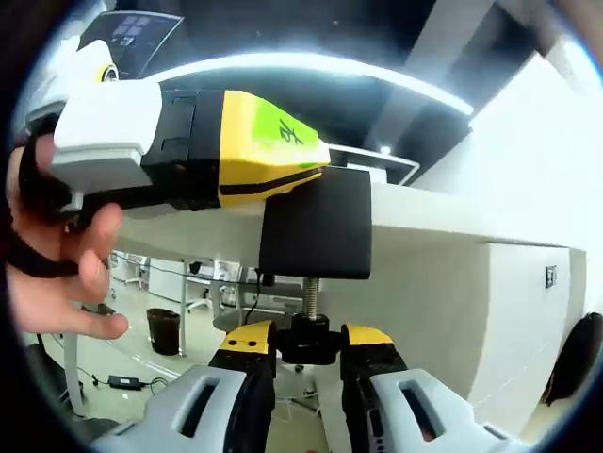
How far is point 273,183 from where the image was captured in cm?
7.3

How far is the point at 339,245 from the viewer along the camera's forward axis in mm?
84

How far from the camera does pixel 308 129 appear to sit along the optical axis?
0.07 meters

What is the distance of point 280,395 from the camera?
28.28 inches

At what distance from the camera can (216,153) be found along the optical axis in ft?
0.14

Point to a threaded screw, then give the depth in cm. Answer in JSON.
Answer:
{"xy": [310, 294], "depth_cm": 9.6}

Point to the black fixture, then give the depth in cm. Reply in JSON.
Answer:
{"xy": [316, 234], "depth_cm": 8.5}

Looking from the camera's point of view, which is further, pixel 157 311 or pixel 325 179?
pixel 157 311

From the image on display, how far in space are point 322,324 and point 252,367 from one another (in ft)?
0.14

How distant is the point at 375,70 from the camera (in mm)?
1448

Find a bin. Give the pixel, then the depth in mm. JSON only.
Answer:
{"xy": [162, 331], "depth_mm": 852}

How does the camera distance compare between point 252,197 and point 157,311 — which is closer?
point 252,197

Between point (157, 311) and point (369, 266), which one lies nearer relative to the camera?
point (369, 266)

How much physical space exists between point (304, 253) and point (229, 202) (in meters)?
0.04

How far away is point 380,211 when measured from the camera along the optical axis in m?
0.09

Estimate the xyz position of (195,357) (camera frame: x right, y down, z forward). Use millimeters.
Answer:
(-773, 869, 949)

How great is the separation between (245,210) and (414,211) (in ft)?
0.28

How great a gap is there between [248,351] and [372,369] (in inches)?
2.06

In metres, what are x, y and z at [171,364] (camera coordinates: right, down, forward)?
(-0.851, 0.835, 0.756)

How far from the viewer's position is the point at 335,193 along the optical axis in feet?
0.29
